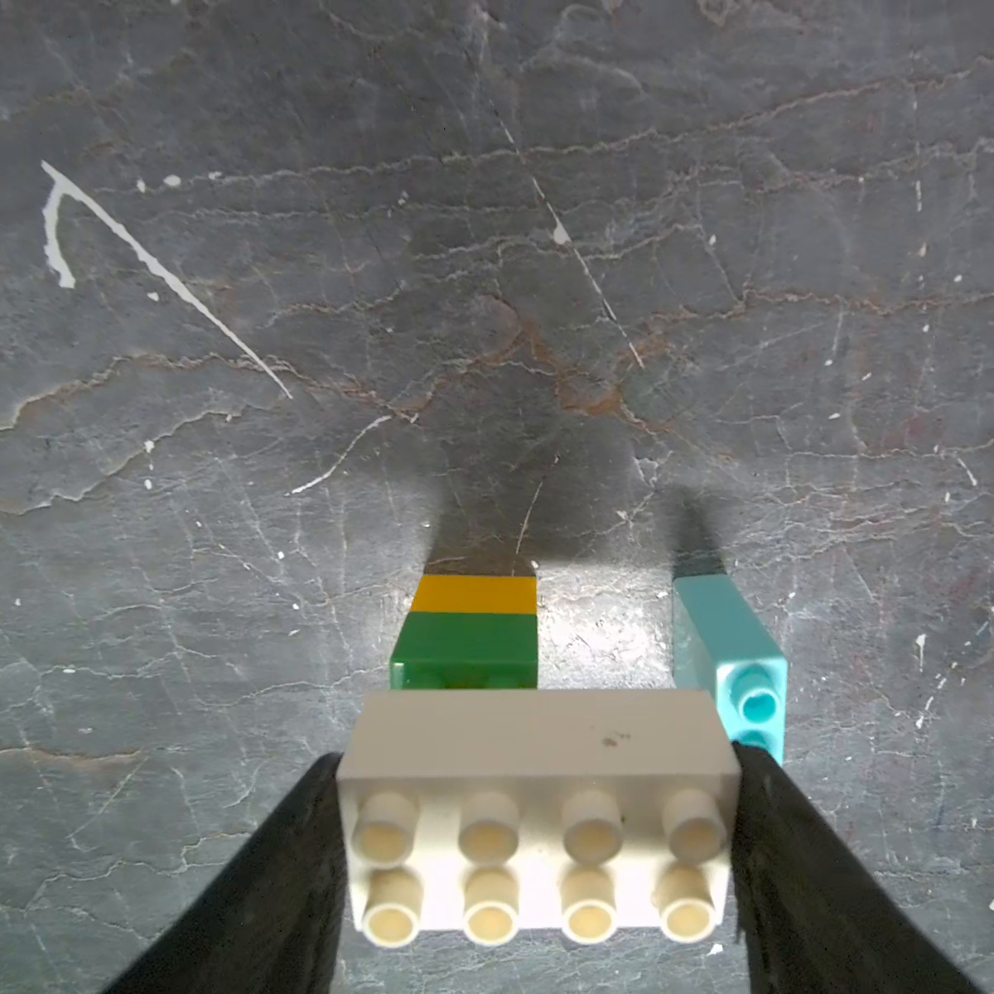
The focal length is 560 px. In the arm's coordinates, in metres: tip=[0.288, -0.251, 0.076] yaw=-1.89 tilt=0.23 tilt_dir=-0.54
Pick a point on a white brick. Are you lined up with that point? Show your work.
White brick: at (538, 802)
Where the gripper would land: (542, 790)
Error right in the image ~ -0.001 m
Error up in the image ~ 0.007 m, ignoring height (the point only appears below the landing spot because of the viewpoint)
Image right, in the arm's axes = (cos(yaw), sin(yaw)) = (cos(-1.89), sin(-1.89)) = (-0.314, -0.949)
Image up, in the arm's axes = (-sin(yaw), cos(yaw)) = (0.949, -0.314)
Move = error right * image right + error up * image up = -0.001 * (-0.314, -0.949) + 0.007 * (0.949, -0.314) = (0.007, -0.001) m
Goal = tip + move = (0.288, -0.251) + (0.007, -0.001) = (0.295, -0.252) m
Length of the move = sqrt(0.007**2 + (-0.001)**2) = 0.007 m
Lined up (within 0.02 m)? 0.007 < 0.02, so yes
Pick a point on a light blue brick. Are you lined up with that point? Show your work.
Light blue brick: at (735, 664)
Where the gripper would land: (542, 790)
Error right in the image ~ 0.043 m
Error up in the image ~ 0.007 m
Image right, in the arm's axes = (cos(yaw), sin(yaw)) = (cos(-1.89), sin(-1.89)) = (-0.314, -0.949)
Image up, in the arm's axes = (-sin(yaw), cos(yaw)) = (0.949, -0.314)
Move = error right * image right + error up * image up = 0.043 * (-0.314, -0.949) + 0.007 * (0.949, -0.314) = (-0.007, -0.043) m
Goal = tip + move = (0.288, -0.251) + (-0.007, -0.043) = (0.281, -0.294) m
Length of the move = sqrt((-0.007)**2 + (-0.043)**2) = 0.044 m
Lined up (within 0.02 m)? 0.044 >= 0.02, so no
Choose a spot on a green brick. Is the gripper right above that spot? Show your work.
Green brick: at (468, 657)
Where the gripper would land: (542, 790)
Error right in the image ~ -0.014 m
Error up in the image ~ 0.008 m
Image right, in the arm's axes = (cos(yaw), sin(yaw)) = (cos(-1.89), sin(-1.89)) = (-0.314, -0.949)
Image up, in the arm's axes = (-sin(yaw), cos(yaw)) = (0.949, -0.314)
Move = error right * image right + error up * image up = -0.014 * (-0.314, -0.949) + 0.008 * (0.949, -0.314) = (0.012, 0.011) m
Goal = tip + move = (0.288, -0.251) + (0.012, 0.011) = (0.300, -0.240) m
Length of the move = sqrt(0.012**2 + 0.011**2) = 0.016 m
Lined up (within 0.02 m)? 0.016 < 0.02, so yes
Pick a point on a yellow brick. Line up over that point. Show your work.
Yellow brick: at (475, 593)
Where the gripper would land: (542, 790)
Error right in the image ~ -0.014 m
Error up in the image ~ 0.010 m
Image right, in the arm's axes = (cos(yaw), sin(yaw)) = (cos(-1.89), sin(-1.89)) = (-0.314, -0.949)
Image up, in the arm's axes = (-sin(yaw), cos(yaw)) = (0.949, -0.314)
Move = error right * image right + error up * image up = -0.014 * (-0.314, -0.949) + 0.010 * (0.949, -0.314) = (0.014, 0.010) m
Goal = tip + move = (0.288, -0.251) + (0.014, 0.010) = (0.302, -0.241) m
Length of the move = sqrt(0.014**2 + 0.010**2) = 0.017 m
Already lined up (within 0.02 m)? 0.017 < 0.02, so yes
